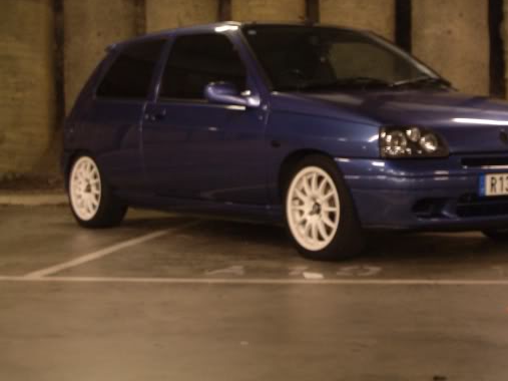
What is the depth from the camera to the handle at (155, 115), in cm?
698.2
